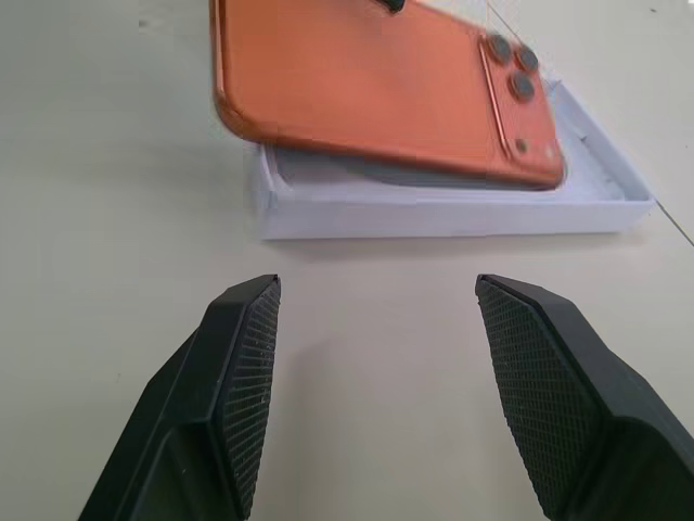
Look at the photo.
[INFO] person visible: no
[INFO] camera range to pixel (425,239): 172 mm
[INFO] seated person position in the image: no seated person in this image
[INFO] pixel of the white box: (457,200)
